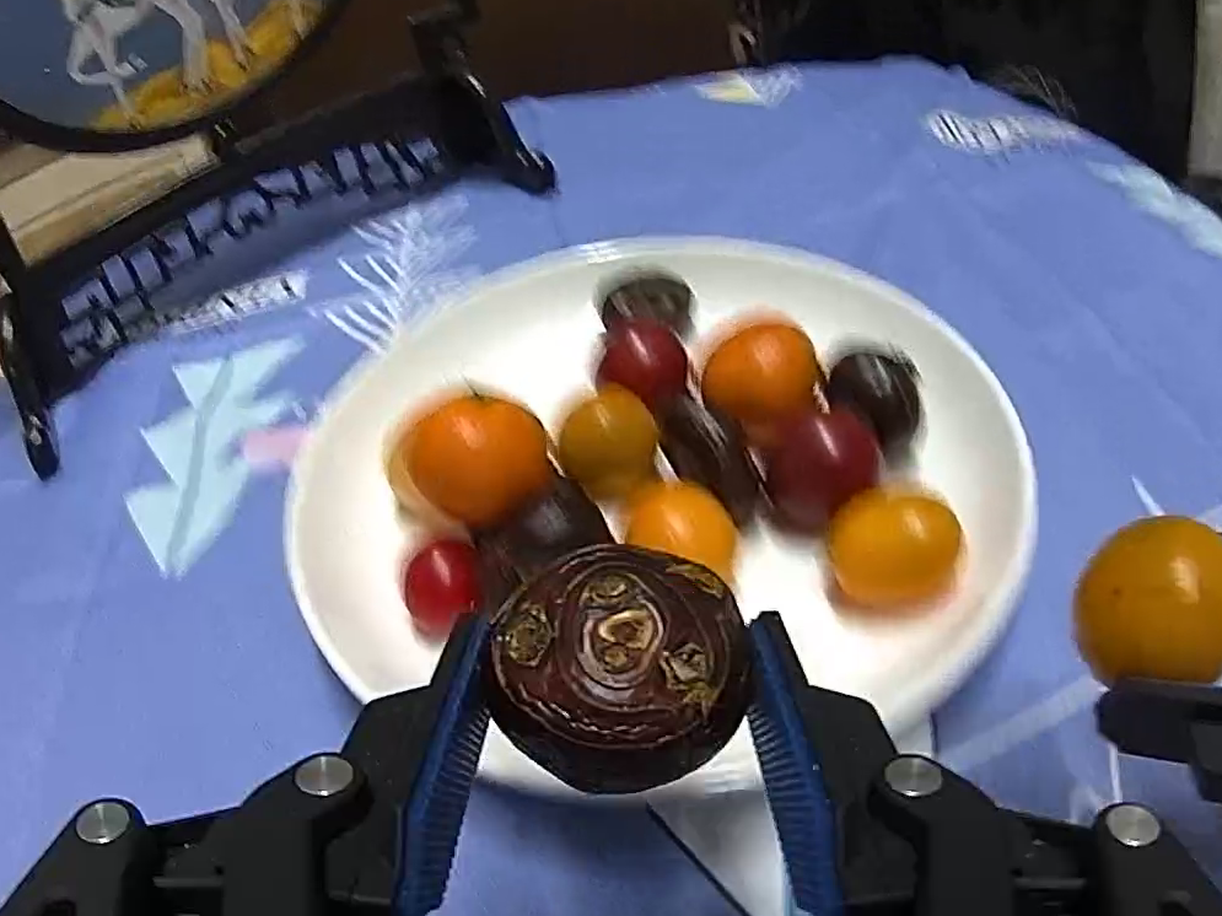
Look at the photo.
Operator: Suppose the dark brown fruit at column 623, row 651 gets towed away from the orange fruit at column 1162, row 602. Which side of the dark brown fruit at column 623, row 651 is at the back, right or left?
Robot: right
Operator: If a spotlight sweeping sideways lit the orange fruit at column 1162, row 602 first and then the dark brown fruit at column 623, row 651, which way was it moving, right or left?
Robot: left
